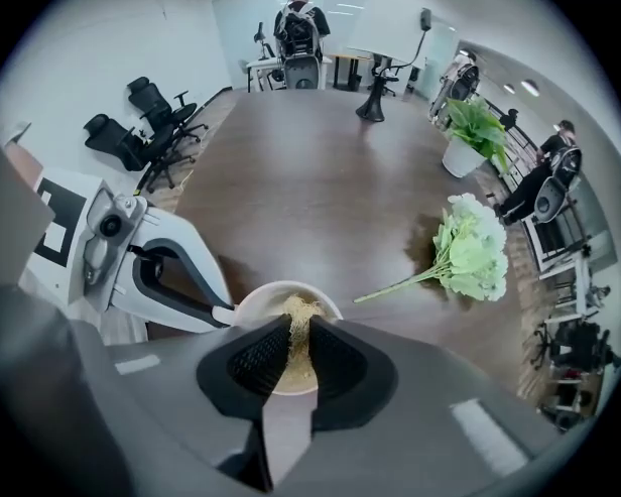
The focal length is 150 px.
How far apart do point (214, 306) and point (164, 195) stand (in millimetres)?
2014

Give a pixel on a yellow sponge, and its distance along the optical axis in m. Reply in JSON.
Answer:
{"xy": [299, 326], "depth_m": 0.108}

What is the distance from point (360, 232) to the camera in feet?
0.76

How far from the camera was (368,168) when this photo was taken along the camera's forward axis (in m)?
0.28

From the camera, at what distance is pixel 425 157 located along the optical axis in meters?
0.32

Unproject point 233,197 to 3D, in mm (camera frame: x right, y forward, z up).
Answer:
(-139, 249, 93)

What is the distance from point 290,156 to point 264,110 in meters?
0.30

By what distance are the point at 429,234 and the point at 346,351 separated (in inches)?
10.51

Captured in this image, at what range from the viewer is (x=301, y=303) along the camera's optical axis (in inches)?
4.51

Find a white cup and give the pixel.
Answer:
(257, 301)

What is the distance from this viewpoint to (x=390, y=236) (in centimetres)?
23.0

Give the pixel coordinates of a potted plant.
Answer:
(467, 129)

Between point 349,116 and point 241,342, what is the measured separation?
0.58m

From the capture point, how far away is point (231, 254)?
0.692ft

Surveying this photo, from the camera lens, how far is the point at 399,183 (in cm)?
27.4

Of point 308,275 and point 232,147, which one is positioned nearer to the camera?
point 308,275

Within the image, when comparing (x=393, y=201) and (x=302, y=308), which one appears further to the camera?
(x=393, y=201)

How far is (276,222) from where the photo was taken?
232 millimetres

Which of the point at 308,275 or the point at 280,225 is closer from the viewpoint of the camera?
the point at 308,275

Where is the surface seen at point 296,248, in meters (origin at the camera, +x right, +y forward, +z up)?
(-0.020, 0.218, 0.000)
